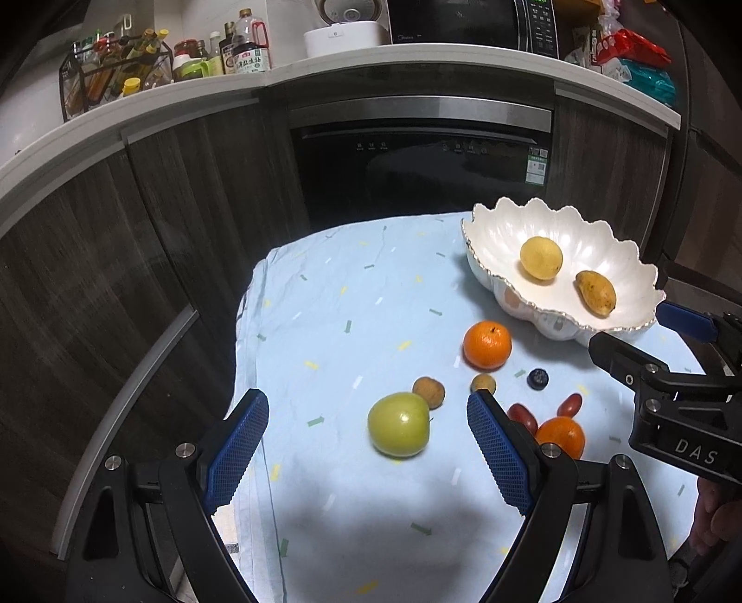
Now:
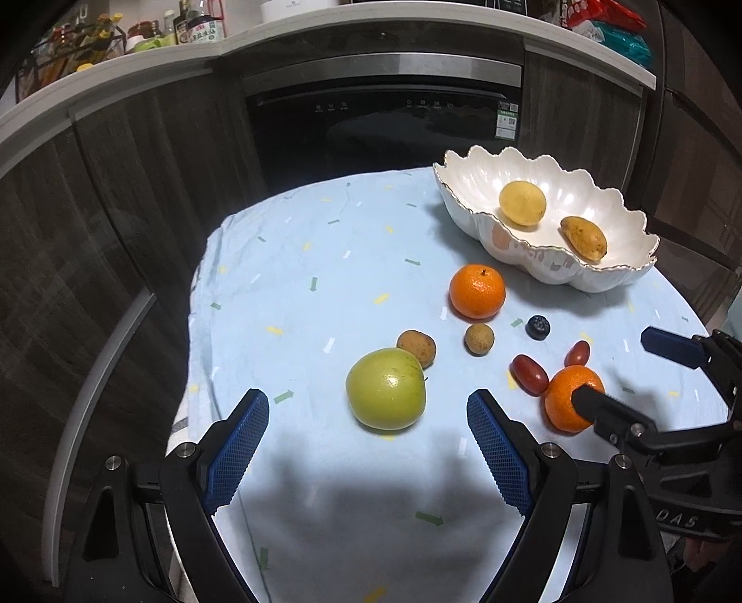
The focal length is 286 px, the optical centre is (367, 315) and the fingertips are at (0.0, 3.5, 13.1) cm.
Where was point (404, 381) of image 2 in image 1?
[414, 417]
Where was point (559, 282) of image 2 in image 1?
[562, 339]
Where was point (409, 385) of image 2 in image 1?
[417, 420]
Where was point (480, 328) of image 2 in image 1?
[485, 378]
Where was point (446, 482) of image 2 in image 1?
[440, 501]
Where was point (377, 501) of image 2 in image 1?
[381, 513]
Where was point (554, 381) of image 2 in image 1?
[541, 428]
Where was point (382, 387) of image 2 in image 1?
[396, 421]
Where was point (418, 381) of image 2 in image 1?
[425, 418]
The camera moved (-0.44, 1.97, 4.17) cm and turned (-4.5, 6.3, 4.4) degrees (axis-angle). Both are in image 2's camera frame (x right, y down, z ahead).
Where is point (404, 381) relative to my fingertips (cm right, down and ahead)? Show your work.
Match in image 1: (414, 417)
Lens distortion: too large to triangulate
Depth by eye ~ 14.6 cm
Right of the camera = (x - centre x) * depth / focal length = (404 - 367) * 14.6 / 286 = 1.9 cm
Down from the camera = (y - centre y) * depth / focal length = (381 - 315) * 14.6 / 286 = 3.4 cm
Offset = (right, down, depth) - fingertips = (1.9, 3.4, 14.6) - (0.0, 3.5, 13.1) = (1.9, -0.1, 1.5) cm
Between the fingers? maybe
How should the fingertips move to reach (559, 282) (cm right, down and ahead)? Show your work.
Match in image 1: (562, 339)
Lens distortion: too large to triangulate
Depth by eye ~ 20.5 cm
Right of the camera ~ 16.5 cm
Down from the camera ~ -2.8 cm
Offset = (right, down, depth) - fingertips = (16.5, -2.8, 20.5) - (0.0, 3.5, 13.1) = (16.5, -6.3, 7.4) cm
Between the fingers? no
